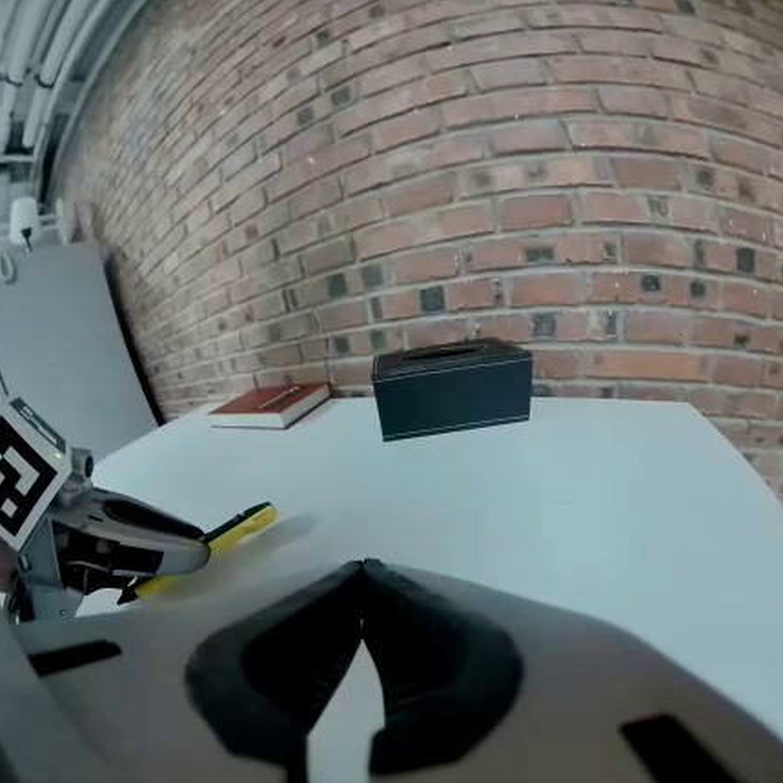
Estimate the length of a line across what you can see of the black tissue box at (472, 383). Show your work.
True size ~ 19.7 cm
Edges: (375, 398), (530, 375)
Size in the image = sqrt((530 - 375)**2 + (398 - 375)**2) = 157 px
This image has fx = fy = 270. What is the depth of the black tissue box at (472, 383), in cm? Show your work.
Distance = focal length * true size / size in the image = 270 * 19.7 / 157 = 33.9 cm
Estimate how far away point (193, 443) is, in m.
0.527
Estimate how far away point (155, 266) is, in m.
0.675
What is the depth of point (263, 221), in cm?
47.7
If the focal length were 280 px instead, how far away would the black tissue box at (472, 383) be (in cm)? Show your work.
Distance = focal length * true size / size in the image = 280 * 19.7 / 157 = 35.1 cm
